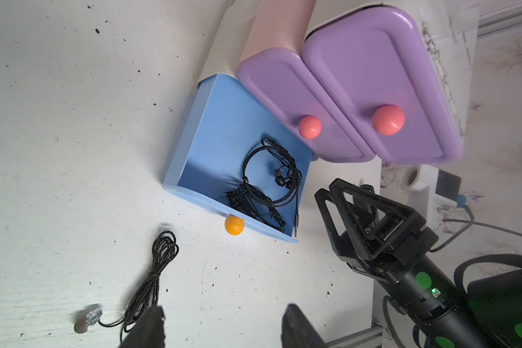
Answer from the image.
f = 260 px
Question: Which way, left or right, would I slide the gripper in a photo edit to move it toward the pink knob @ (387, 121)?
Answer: Right.

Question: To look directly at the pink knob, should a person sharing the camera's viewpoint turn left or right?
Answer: Right.

